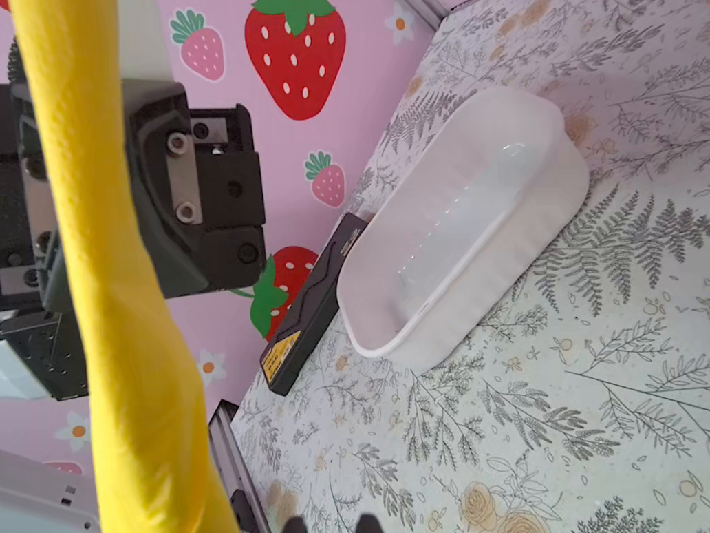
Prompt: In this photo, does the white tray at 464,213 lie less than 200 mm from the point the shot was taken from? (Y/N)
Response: N

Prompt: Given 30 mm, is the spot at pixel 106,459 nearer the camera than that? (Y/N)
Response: N

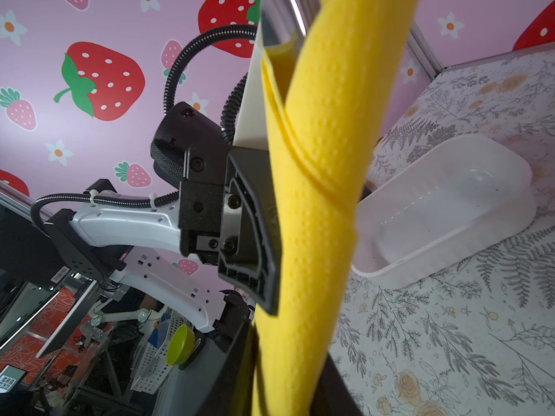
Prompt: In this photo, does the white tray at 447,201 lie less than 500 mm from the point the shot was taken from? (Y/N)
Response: Y

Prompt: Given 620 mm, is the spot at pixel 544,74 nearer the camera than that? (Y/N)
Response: Y

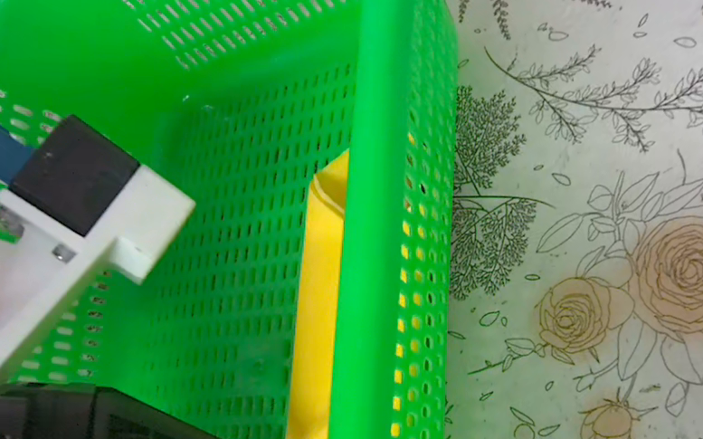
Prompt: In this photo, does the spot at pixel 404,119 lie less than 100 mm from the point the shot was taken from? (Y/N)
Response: N

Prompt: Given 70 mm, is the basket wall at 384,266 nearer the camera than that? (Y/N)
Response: N

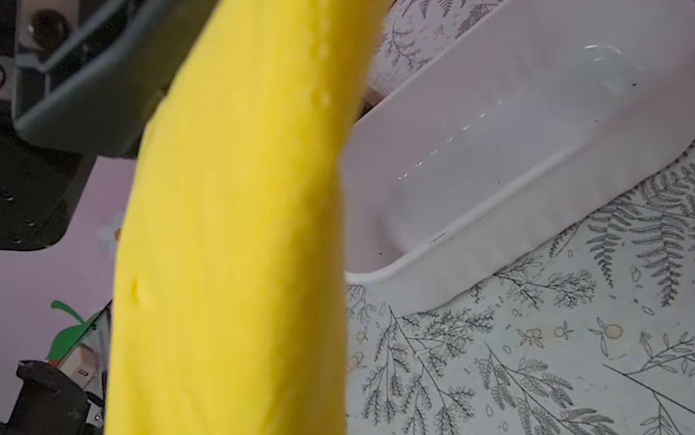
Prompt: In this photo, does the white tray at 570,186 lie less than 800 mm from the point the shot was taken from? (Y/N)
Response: Y

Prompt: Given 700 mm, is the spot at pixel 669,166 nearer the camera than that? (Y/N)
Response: Y

